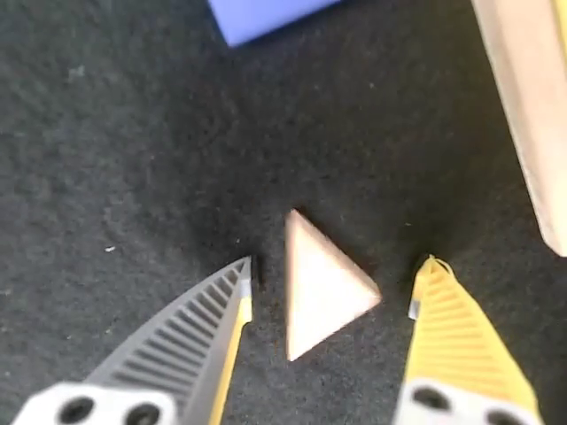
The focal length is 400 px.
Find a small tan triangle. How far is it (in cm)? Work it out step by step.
Position in the image: (323, 297)
Edge pixels: (285, 285), (376, 285)
Size in the image = 376 - 285 = 91 px
Actual size ≈ 2.6 cm
Depth = focal length × actual size / size in the image = 400 × 2.6 / 91 = 11.4 cm
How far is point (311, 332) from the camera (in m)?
0.116
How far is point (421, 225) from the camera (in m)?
0.109
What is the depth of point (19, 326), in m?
0.119
